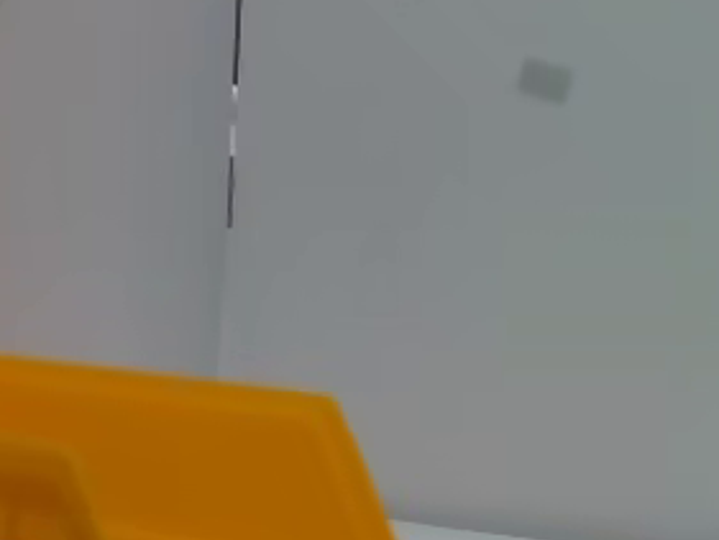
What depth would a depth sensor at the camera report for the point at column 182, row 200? 0.913 m
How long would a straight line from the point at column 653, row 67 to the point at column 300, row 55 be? 0.214 m
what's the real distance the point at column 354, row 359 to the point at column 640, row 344 0.172 m
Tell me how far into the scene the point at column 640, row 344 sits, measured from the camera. 0.852 m
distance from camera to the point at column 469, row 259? 0.890 m
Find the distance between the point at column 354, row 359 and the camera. 0.920 m
